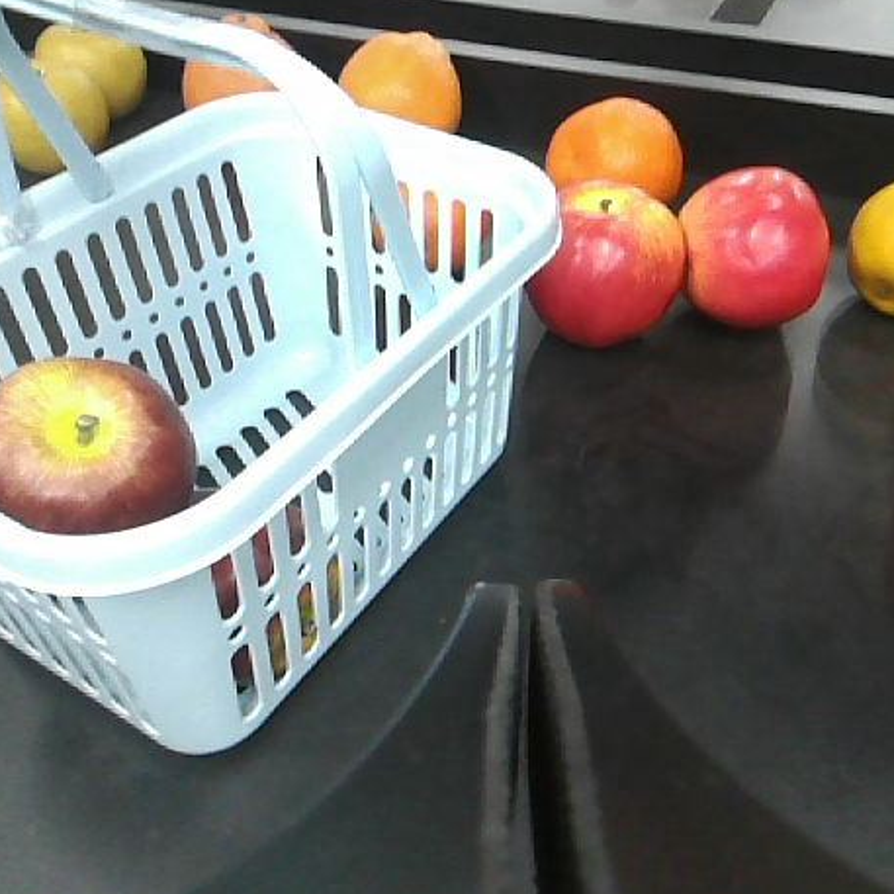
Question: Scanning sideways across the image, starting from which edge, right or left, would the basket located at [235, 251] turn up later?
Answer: Right.

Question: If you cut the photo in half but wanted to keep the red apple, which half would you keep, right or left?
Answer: Right.

